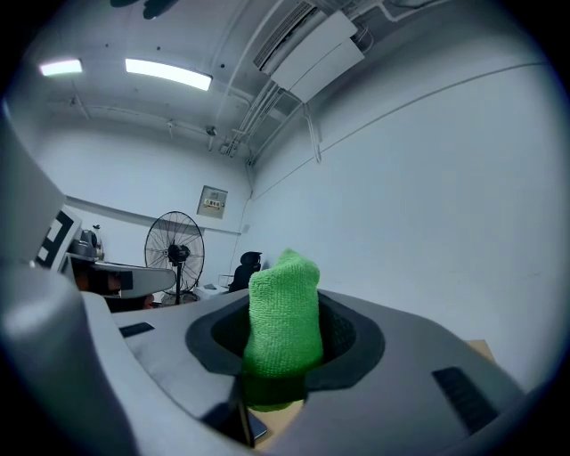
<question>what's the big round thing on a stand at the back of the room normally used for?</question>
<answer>blowing air to cool people</answer>
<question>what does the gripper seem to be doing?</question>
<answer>holding a green cloth</answer>
<question>If you stretched a string from the green cloth at (282, 313) straight to the spot at pixel (194, 144), how long would it be? No need to be exact.</question>
<answer>3.1 metres</answer>
<question>Checking: how far is the spot at pixel (213, 195) from my camera right now? No need to be exact.</question>
<answer>2.3 metres</answer>
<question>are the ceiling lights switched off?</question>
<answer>no, they're on</answer>
